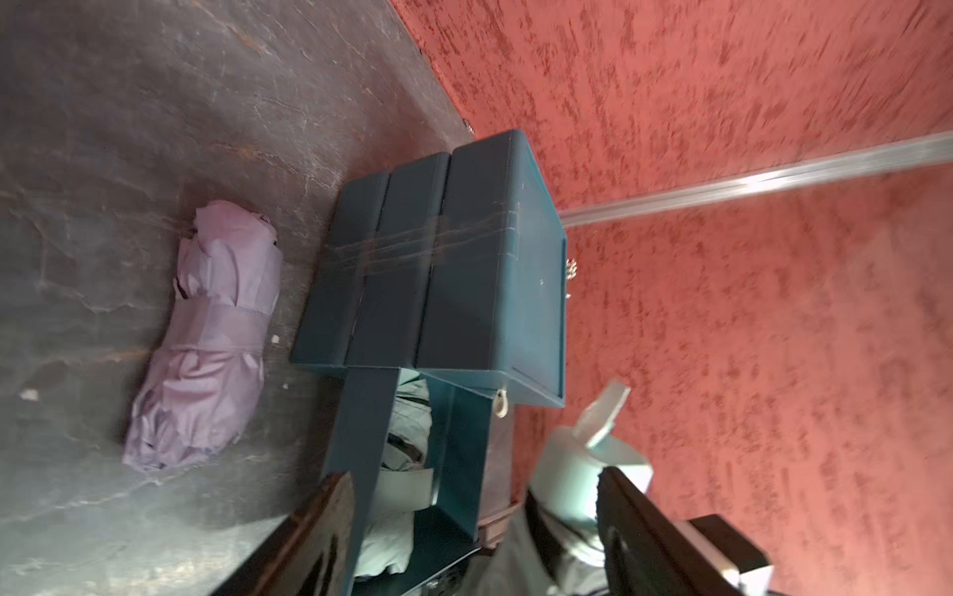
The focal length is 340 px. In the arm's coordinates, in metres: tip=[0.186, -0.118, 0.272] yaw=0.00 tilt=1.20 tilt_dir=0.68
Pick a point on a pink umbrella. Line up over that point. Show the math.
Pink umbrella: pixel (196, 400)
Going straight down, the gripper lands at: (104, 413)
Gap right in the image ≈ 0.022 m
Gap up in the image ≈ 0.009 m
Image right, in the arm's axes = (cos(yaw), sin(yaw)) = (cos(0.00), sin(0.00)) = (1.000, 0.000)
Image up, in the arm's axes = (-sin(yaw), cos(yaw)) = (0.000, 1.000)
Move = gap right × image right + gap up × image up = 0.022 × (1.000, 0.000) + 0.009 × (0.000, 1.000) = (0.022, 0.009) m
Goal = tip + move = (0.186, -0.118) + (0.022, 0.009) = (0.208, -0.109) m
Distance to move = √(0.022² + 0.009²) = 0.024 m
Lined up before the move (within 0.02 m)? 0.024 ≥ 0.02, so no
